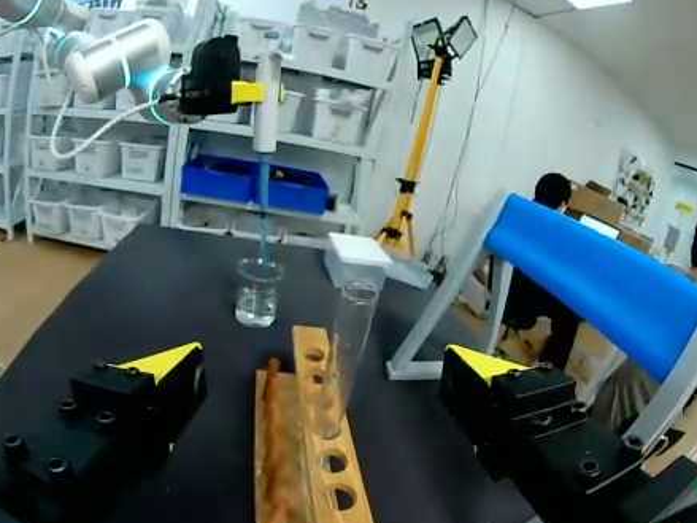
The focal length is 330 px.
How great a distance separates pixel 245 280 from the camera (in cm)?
43.2

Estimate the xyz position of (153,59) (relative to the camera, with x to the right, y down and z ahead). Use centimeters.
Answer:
(-31.3, -32.1, 40.1)

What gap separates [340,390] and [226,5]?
2.45m

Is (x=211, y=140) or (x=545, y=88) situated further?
(x=545, y=88)

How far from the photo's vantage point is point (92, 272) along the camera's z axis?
44.5cm

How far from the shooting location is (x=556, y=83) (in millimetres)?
2445

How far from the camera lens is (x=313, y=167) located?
2364 millimetres

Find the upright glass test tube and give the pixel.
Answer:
[351,328]

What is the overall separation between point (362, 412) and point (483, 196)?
275.2 cm

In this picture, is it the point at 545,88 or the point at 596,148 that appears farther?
the point at 596,148

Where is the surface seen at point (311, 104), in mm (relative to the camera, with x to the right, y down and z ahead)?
(-231, -1028, 2020)

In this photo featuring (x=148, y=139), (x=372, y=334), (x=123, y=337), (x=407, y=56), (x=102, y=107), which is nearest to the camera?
(x=123, y=337)

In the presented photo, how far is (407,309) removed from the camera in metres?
0.62

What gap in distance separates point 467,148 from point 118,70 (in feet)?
8.64

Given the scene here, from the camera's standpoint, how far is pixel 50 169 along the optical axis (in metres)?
1.45

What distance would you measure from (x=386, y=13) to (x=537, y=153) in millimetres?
1857

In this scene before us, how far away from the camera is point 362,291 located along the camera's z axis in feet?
0.60

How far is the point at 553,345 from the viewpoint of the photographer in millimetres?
1725
